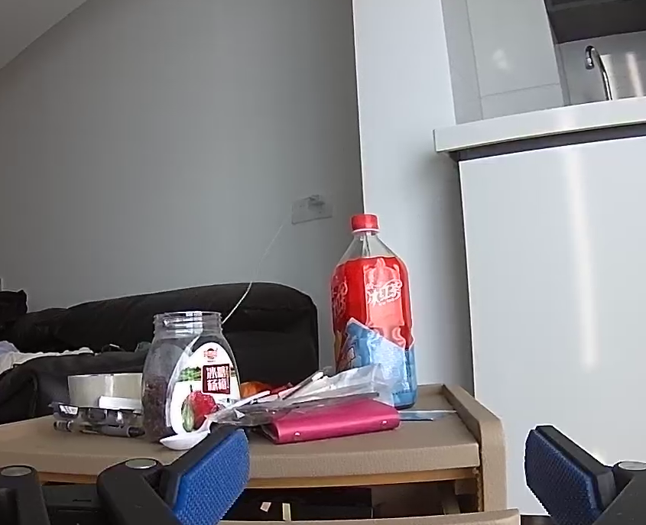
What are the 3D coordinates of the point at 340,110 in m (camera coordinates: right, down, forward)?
(0.056, -0.550, 2.014)

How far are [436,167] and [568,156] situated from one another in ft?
1.142

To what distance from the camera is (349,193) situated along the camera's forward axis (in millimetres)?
1970

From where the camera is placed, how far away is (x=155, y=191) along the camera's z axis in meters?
2.474

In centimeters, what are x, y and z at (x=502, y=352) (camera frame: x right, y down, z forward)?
(35.9, 18.0, 109.6)

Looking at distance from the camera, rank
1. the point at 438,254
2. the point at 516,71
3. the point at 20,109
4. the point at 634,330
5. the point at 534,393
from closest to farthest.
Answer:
1. the point at 634,330
2. the point at 534,393
3. the point at 438,254
4. the point at 516,71
5. the point at 20,109

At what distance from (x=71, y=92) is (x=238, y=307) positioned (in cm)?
206.8

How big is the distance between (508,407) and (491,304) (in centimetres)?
21.4

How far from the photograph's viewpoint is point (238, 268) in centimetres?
219.4

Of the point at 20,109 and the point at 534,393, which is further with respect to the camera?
the point at 20,109

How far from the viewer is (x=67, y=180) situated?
2.871 m

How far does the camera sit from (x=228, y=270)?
221.6 cm

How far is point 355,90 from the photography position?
1.993 metres

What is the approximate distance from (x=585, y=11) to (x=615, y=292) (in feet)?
3.131

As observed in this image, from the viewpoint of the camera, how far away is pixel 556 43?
1.470 m

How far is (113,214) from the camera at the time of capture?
2.623 m

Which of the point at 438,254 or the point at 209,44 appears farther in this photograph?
the point at 209,44

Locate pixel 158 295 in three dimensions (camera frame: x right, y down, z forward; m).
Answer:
(-0.639, 0.120, 2.148)

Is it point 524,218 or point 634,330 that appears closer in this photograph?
point 634,330

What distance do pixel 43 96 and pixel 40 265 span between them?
41.43 inches

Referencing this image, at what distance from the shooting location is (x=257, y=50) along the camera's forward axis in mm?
2230

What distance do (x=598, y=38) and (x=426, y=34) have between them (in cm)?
65.8

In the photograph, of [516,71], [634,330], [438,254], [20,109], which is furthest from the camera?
[20,109]
